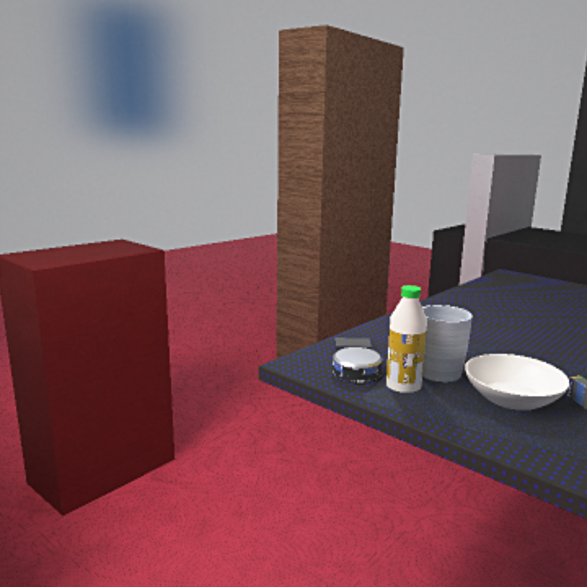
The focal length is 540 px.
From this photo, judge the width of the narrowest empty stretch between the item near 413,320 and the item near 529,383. 2.7 inches
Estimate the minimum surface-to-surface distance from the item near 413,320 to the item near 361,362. 0.5 inches
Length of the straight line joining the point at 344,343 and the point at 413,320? 9.1 inches
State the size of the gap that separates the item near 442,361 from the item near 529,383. 0.5 inches
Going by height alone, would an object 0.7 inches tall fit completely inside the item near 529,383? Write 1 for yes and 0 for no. 1
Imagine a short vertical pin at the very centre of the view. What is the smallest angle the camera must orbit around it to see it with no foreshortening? 16 degrees
